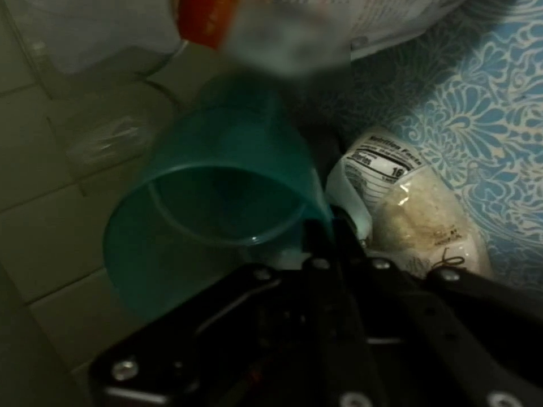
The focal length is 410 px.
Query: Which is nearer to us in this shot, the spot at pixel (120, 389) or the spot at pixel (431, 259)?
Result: spot at pixel (120, 389)
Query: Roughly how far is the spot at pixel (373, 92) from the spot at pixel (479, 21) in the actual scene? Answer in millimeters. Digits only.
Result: 81
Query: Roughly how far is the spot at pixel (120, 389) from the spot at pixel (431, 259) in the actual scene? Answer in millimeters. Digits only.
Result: 202
